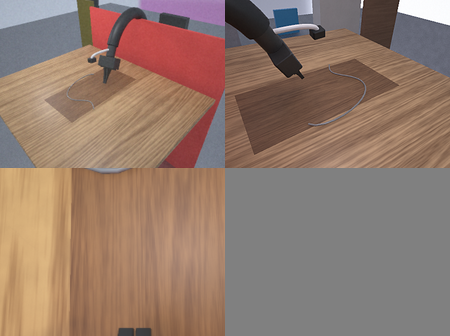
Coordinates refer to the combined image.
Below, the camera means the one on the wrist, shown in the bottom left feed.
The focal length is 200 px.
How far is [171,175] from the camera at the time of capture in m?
0.18

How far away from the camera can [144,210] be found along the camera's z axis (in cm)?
18.8

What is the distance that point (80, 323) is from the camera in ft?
0.67

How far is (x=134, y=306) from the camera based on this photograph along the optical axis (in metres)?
0.19

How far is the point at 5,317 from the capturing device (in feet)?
0.78
